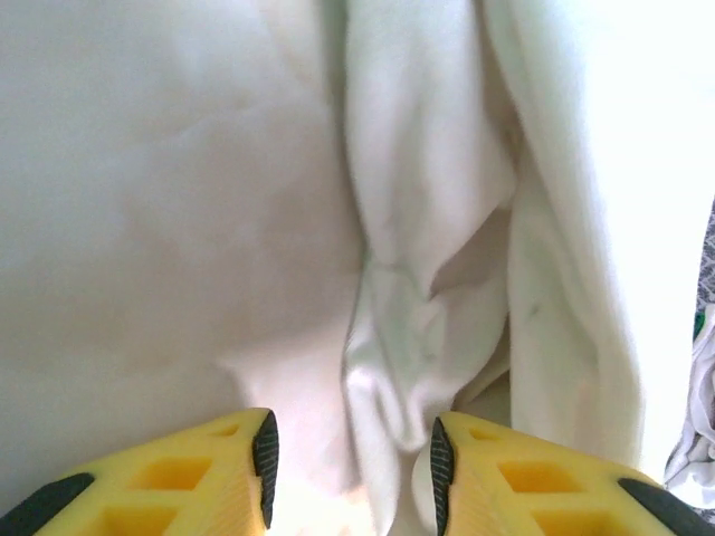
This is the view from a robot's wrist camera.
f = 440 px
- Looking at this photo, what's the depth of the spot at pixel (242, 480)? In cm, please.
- 7.0 centimeters
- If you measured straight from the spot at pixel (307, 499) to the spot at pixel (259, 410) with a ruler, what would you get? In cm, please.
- 4.1 centimeters
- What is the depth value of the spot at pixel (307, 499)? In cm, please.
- 11.4 centimeters
